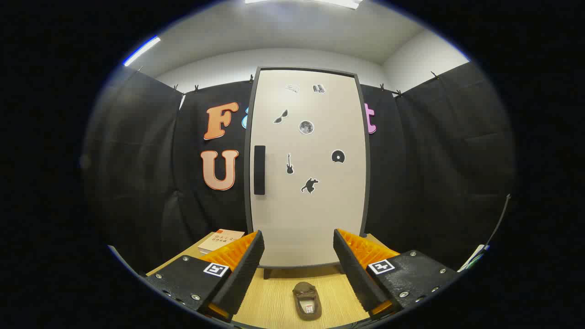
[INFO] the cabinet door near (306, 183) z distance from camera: 408 mm
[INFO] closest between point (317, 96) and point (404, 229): point (317, 96)
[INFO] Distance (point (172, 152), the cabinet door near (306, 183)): 1166 mm
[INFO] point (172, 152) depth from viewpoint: 900 mm
